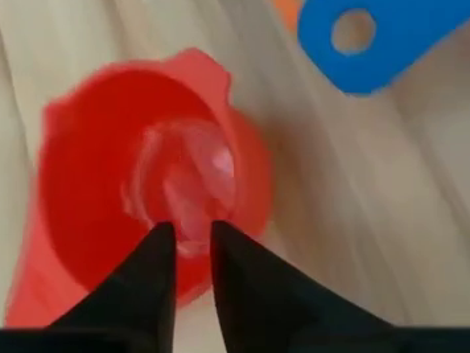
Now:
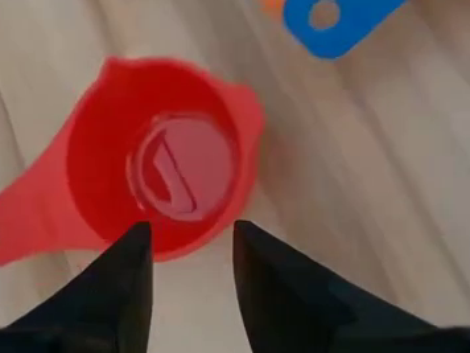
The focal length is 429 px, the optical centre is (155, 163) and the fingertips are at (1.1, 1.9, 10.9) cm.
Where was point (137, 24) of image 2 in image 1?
[152, 28]
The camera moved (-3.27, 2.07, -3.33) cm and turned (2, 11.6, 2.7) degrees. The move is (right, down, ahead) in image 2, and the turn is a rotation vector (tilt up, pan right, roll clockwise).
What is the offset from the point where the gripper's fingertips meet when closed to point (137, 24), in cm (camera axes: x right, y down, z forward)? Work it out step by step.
In image 1: (152, 28)
Lens distortion: small
With the camera's turn undone = (152, 28) rotated by (-2, -11.6, -2.7) degrees = (58, 44)
Disparity in x = 58 - 137 = -79 px
Pixels from centre = 58 - 155 = -97 px
Depth = (focal length × move right - pixels from centre × move ahead) / disparity = (429 × (-3.27) - (-97) × (-3.33)) / (-79) = (-1402.83 - 323.01) / (-79) = -1725.84 / (-79) = 21.8 cm
Right of the camera = (x - centre x) × depth / focal length = (137 - 155) × 21.8 / 429 = -0.9 cm
Down from the camera = (y - centre y) × depth / focal length = (24 - 163) × 21.8 / 429 = -7.1 cm
From the fingertips = (right, down, depth) - fingertips = (-0.9, -7.1, 21.8) - (1.1, 1.9, 10.9) = (-2.0, -9.0, 10.9) cm
Between the fingers? no
